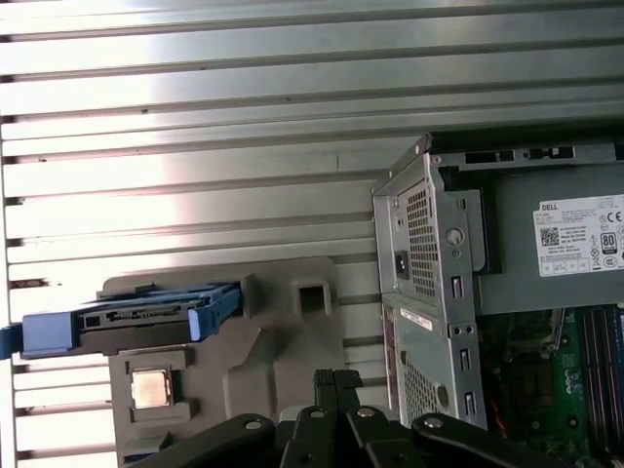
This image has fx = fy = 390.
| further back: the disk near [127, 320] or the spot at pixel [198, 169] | spot at pixel [198, 169] |
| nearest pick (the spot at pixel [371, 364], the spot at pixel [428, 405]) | spot at pixel [428, 405] |
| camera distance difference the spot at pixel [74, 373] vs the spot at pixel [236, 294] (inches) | 2 |
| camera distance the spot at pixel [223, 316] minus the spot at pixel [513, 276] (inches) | 2 |
